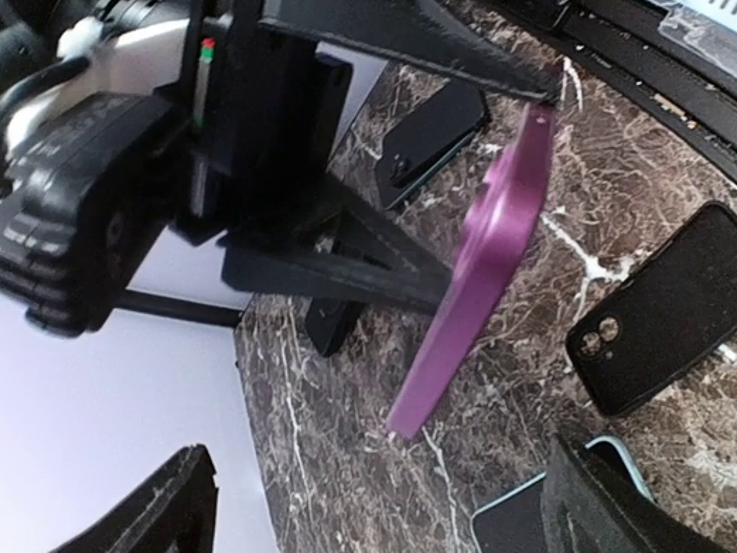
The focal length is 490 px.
Q: lateral offset of the phone near (508, 525) from the end effector's fingertips. Use cm. Answer: 10.3 right
Along the approach direction, how far must the gripper still advance to reach the phone near (508, 525)? Use cm. Leave out the unit. Answer: 12.3
